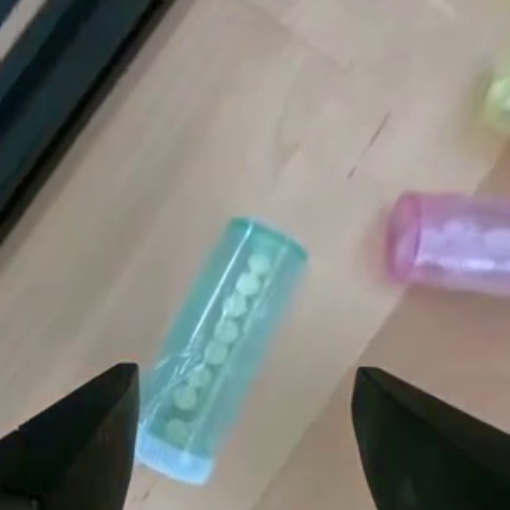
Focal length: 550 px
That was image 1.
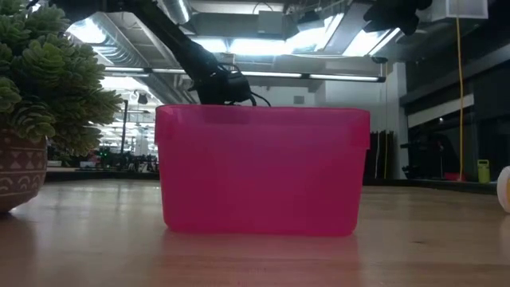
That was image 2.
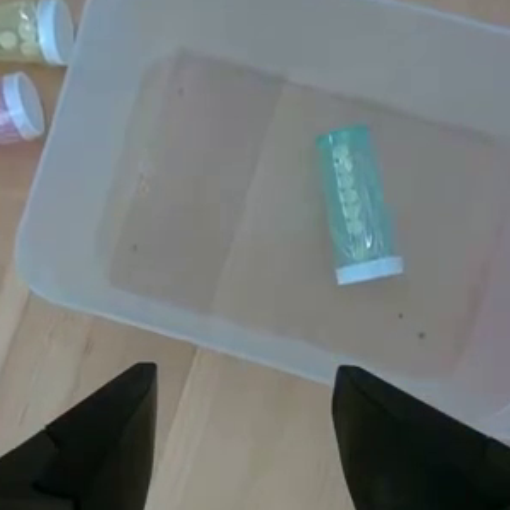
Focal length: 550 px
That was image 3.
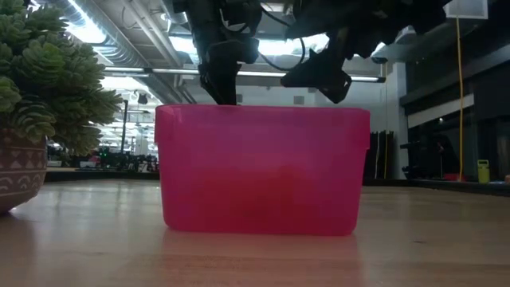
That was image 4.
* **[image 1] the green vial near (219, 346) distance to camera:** 5.7 inches
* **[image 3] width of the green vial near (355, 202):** 0.9 inches
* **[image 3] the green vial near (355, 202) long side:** 2.5 inches
